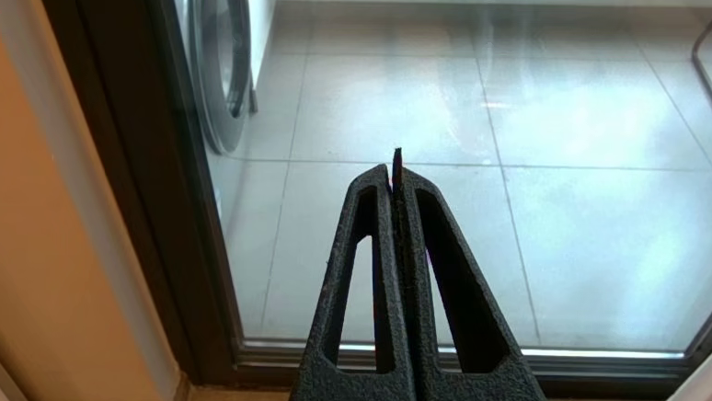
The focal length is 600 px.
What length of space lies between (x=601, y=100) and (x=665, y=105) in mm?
79

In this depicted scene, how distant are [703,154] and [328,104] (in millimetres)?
492

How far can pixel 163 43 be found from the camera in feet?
2.090

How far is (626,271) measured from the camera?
37.89 inches

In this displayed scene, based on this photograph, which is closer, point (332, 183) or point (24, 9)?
point (24, 9)

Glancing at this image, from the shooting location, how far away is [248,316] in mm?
1079

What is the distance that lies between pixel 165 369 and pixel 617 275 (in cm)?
76.2

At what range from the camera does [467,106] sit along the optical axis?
753 mm

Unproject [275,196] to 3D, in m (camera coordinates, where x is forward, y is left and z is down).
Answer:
(0.871, 0.117, -0.006)

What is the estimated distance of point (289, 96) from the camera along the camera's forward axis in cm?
75.1

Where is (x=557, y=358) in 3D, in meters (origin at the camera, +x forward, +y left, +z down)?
(1.112, -0.376, 0.294)

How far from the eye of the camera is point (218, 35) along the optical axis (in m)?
0.689

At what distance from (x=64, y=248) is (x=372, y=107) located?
417 millimetres

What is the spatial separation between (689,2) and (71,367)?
96.0 centimetres

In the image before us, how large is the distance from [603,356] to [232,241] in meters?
0.717

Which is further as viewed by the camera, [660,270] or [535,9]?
[660,270]

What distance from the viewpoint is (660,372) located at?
109.0cm

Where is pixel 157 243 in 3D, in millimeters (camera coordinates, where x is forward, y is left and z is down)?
(855, 285, 62)

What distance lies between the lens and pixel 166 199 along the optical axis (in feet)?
2.618

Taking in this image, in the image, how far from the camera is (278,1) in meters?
0.663
